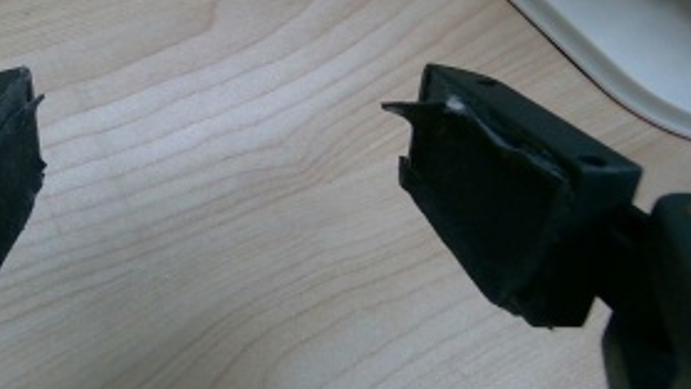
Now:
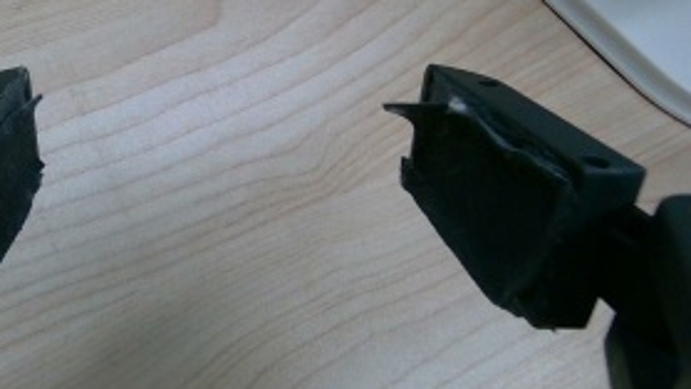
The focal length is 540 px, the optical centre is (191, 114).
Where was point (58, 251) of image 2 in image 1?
[62, 233]
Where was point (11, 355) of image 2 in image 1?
[18, 326]
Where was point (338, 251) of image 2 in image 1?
[321, 236]
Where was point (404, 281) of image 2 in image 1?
[383, 263]
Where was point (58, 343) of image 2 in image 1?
[62, 316]
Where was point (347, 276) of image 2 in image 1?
[330, 258]
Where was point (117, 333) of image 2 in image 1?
[116, 307]
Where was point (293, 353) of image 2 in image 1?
[279, 327]
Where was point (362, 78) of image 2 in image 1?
[346, 78]
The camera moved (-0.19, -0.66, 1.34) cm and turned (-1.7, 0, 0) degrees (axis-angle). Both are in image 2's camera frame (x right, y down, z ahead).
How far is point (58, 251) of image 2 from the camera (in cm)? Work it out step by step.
In image 1: (62, 233)
Lens distortion: small
Without the rotation = (62, 233) rotated by (1.7, 0, 0) degrees = (63, 216)
Shift in y = 216 - 251 = -35 px
Pixels from centre = 216 - 114 = 102 px
Depth = (focal length * move down - pixels from centre * move ahead) / shift = (540 * (-0.66) - 102 * 1.34) / (-35) = (-356.4 - 136.68) / (-35) = -493.08 / (-35) = 14.1 cm
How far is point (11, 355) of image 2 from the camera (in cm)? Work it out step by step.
In image 1: (18, 326)
Lens distortion: small
Without the rotation = (18, 326) rotated by (1.7, 0, 0) degrees = (20, 308)
Shift in y = 308 - 355 = -47 px
Pixels from centre = 308 - 114 = 194 px
Depth = (focal length * move down - pixels from centre * move ahead) / shift = (540 * (-0.66) - 194 * 1.34) / (-47) = (-356.4 - 259.96) / (-47) = -616.36 / (-47) = 13.1 cm
